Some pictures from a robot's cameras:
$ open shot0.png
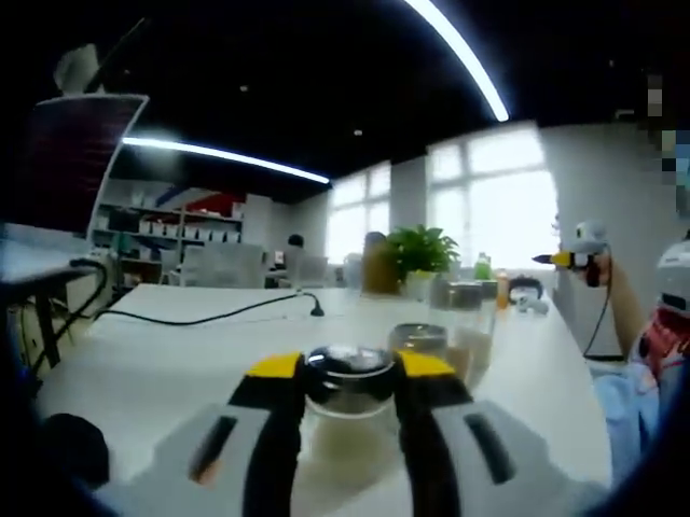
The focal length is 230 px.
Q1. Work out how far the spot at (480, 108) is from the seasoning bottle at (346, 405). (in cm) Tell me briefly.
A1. Just about 321 cm.

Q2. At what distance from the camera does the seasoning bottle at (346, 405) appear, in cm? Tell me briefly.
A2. Close to 8 cm.

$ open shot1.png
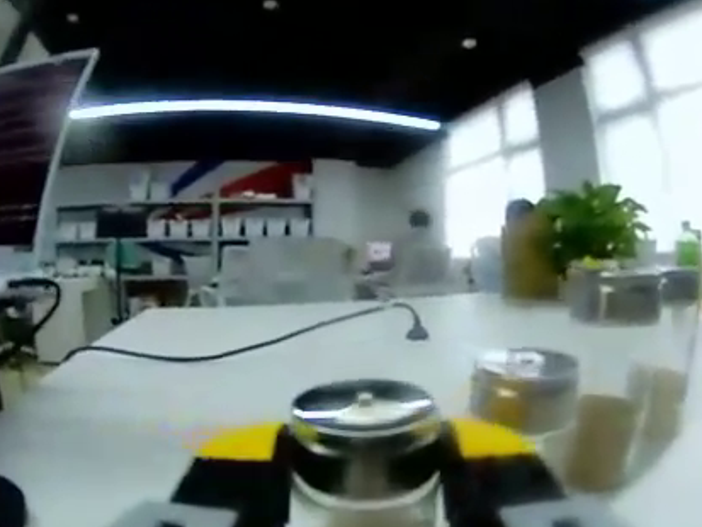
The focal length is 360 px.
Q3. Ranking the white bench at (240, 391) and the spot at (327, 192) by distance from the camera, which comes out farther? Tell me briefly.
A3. The spot at (327, 192).

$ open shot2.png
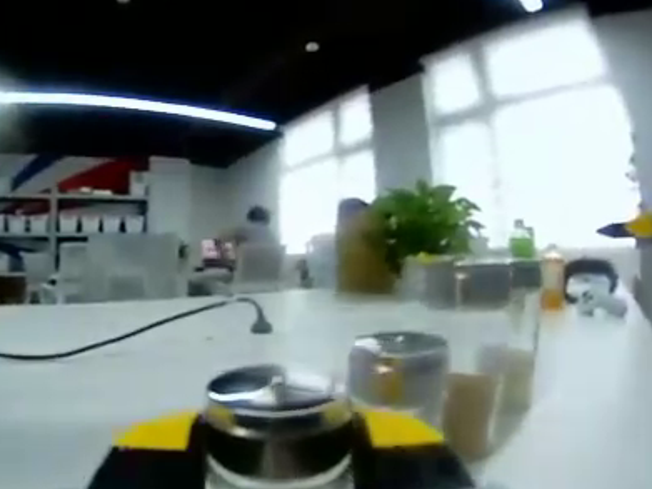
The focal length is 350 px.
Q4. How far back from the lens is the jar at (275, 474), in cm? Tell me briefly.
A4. Estimated at 8 cm.

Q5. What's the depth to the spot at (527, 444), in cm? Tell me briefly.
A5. 18 cm.

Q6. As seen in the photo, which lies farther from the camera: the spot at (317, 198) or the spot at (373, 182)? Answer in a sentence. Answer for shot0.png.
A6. The spot at (317, 198) is more distant.

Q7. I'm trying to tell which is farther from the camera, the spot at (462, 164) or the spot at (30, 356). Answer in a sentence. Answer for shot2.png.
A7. The spot at (462, 164) is deeper.

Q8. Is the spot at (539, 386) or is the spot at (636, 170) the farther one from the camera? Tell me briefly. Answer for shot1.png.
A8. the spot at (636, 170)

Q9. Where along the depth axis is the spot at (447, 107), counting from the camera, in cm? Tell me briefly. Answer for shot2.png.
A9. Looks like 275 cm.

